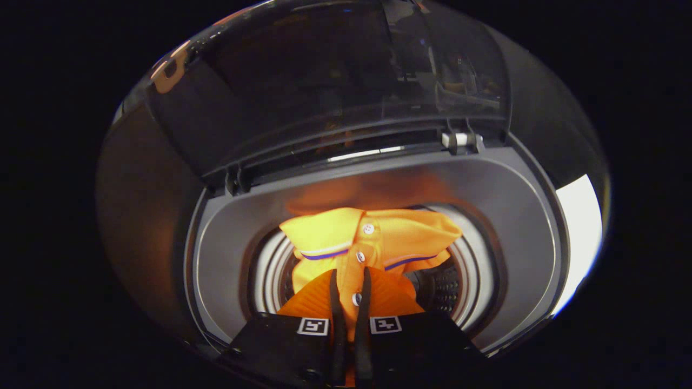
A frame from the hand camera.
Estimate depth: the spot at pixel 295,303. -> 8.3 centimetres.
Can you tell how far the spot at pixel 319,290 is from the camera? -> 10.2 centimetres.
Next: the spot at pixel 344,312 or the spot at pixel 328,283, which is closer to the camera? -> The spot at pixel 344,312.
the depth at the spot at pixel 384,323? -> 6.1 centimetres.
